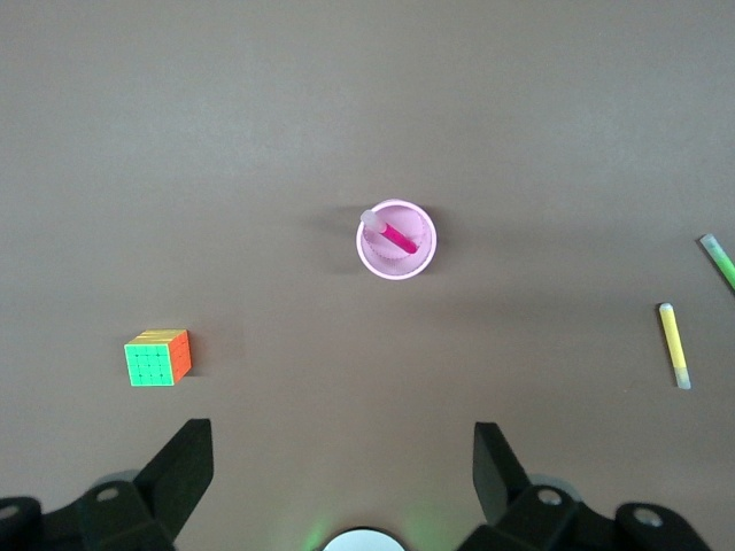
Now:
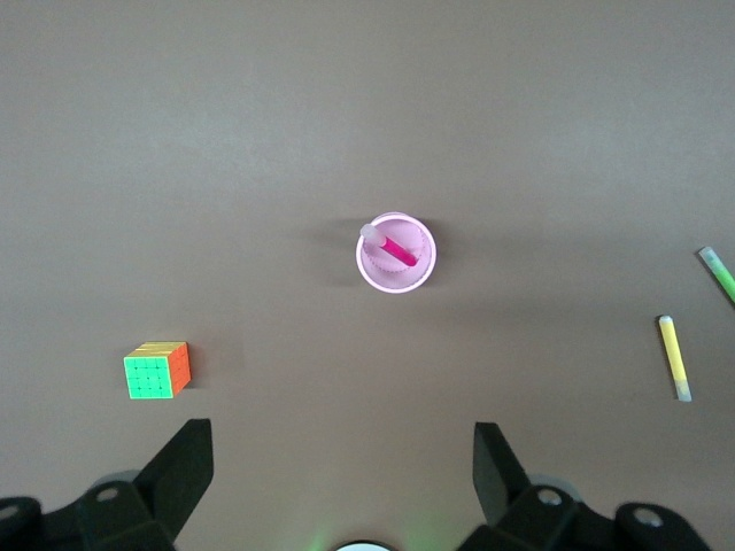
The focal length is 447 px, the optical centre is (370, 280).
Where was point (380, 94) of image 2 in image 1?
[381, 80]
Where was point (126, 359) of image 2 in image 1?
[127, 347]
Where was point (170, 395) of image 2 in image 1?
[171, 382]
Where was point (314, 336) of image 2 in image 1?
[314, 324]
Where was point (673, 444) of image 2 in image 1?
[672, 432]
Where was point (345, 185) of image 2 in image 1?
[345, 172]
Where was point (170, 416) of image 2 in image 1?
[171, 404]
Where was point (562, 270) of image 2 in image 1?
[562, 257]
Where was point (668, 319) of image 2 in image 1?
[669, 307]
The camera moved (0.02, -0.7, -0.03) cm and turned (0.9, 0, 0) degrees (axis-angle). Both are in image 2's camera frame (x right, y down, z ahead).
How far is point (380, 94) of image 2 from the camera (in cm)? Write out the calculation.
In image 1: (381, 80)
Lens distortion: small
With the camera's turn undone = (381, 80) rotated by (-0.9, 0, 0) degrees = (381, 88)
Parallax in y = 88 - 94 = -6 px, too small to triangulate
Depth ≈ 55.6 cm
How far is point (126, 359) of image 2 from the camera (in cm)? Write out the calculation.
In image 1: (127, 347)
Lens distortion: small
With the camera's turn undone = (127, 347) rotated by (-0.9, 0, 0) degrees = (126, 354)
Parallax in y = 354 - 359 = -5 px, too small to triangulate
Depth ≈ 57.6 cm
